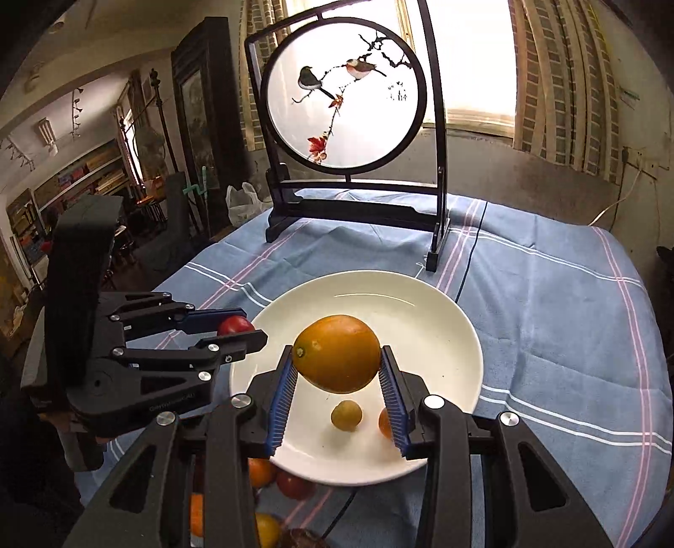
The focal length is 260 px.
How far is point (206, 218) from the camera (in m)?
1.680
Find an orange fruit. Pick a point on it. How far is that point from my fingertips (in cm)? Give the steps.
Where the fingertips would meet: at (340, 358), depth ~ 12.9 cm
Orange fruit: at (336, 353), depth ~ 10.3 cm
Forward = object depth - fingertip depth = 10.3 - 12.9 = -2.6 cm
Right of the fingertips ~ -0.2 cm
Down from the fingertips ~ -1.0 cm
Straight-line distance = sqrt(forward**2 + right**2 + down**2) = sqrt((-2.6)**2 + (-0.2)**2 + (-1.0)**2) = 2.8 cm
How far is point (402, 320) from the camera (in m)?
0.302
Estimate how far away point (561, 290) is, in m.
0.291
